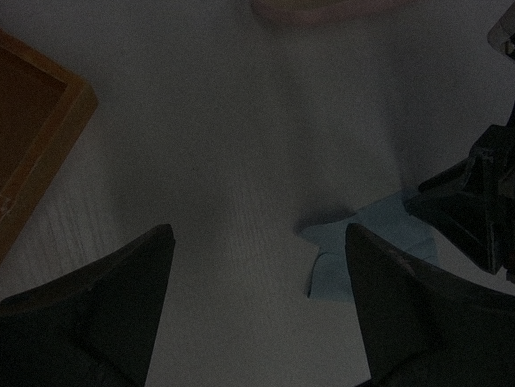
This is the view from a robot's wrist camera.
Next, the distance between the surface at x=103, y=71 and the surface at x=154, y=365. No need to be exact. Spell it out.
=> eighteen centimetres
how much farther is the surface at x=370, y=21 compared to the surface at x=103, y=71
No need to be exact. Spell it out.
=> six centimetres
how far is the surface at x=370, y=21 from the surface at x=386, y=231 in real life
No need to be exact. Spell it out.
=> sixteen centimetres
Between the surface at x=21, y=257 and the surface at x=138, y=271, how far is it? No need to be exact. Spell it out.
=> thirteen centimetres
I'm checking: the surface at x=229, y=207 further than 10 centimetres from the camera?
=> yep
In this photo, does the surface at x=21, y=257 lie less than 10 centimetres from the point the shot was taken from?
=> nope
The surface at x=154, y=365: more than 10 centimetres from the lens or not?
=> yep
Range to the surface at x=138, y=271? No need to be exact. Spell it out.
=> eleven centimetres
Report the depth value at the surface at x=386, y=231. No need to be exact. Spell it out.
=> twenty-seven centimetres
